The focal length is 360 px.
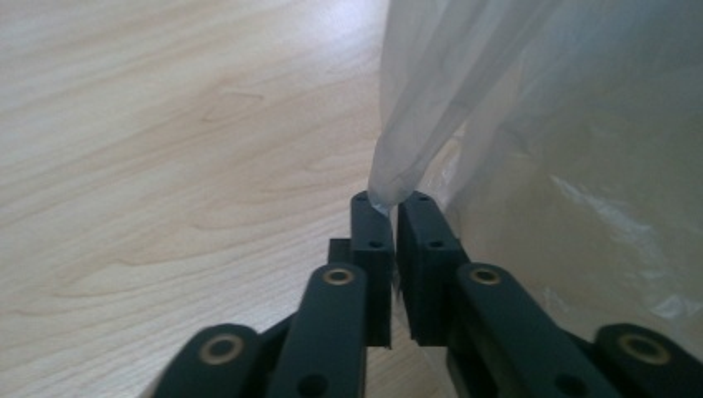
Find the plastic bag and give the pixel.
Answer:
(498, 100)

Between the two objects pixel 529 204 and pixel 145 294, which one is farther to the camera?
pixel 529 204

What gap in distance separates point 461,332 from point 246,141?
13.2 cm

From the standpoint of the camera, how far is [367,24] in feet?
0.71

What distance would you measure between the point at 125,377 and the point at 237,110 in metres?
0.12

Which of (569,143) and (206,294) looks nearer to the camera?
(206,294)

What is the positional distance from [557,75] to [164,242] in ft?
0.69

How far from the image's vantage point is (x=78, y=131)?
6.54 inches

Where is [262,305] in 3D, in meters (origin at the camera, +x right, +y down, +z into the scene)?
(-0.033, 0.040, 0.133)

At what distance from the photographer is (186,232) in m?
0.14

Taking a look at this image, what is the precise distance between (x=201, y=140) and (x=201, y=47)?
0.07 m

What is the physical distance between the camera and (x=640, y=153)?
0.613ft

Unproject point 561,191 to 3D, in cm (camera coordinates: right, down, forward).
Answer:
(10.4, -0.4, 18.0)

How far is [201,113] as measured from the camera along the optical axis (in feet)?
0.57

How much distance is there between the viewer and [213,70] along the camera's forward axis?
0.19 metres

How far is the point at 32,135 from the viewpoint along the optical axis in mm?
164

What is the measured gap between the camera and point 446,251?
7.9cm

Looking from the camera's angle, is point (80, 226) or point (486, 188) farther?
point (486, 188)
